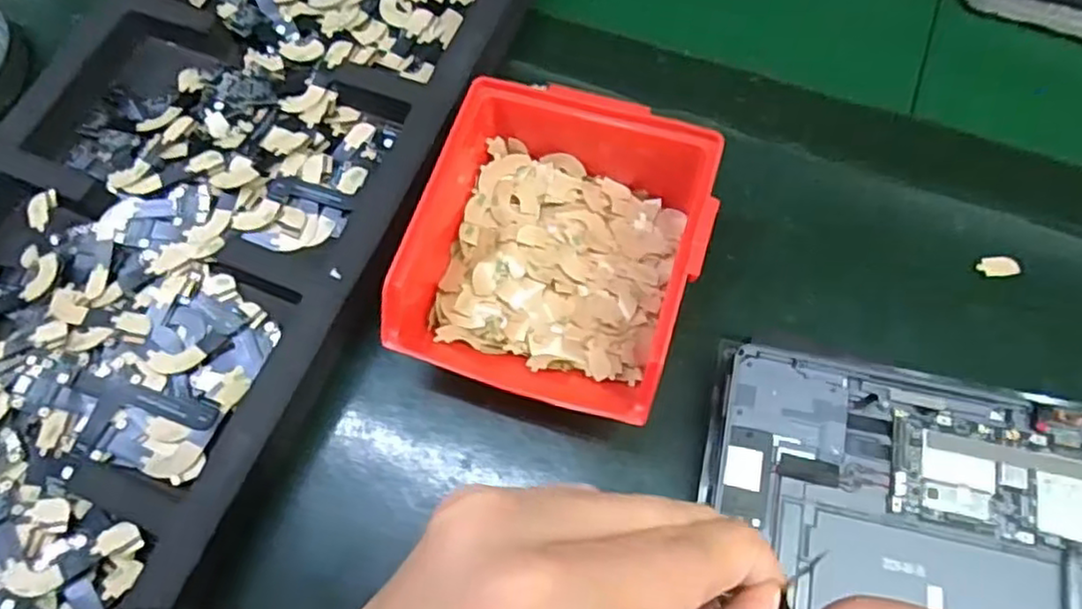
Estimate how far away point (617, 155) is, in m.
0.293
